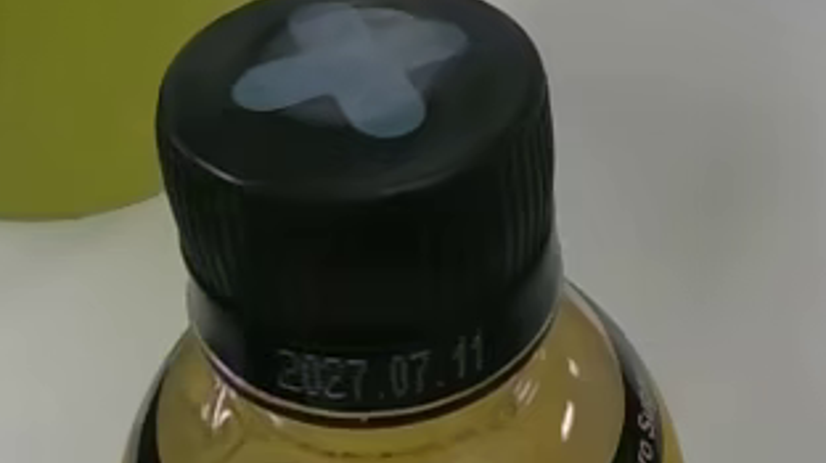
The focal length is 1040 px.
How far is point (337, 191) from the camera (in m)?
0.069
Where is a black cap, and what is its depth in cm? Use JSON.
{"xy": [356, 191], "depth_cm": 6.9}
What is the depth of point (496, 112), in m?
0.073
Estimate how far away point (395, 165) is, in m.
0.070
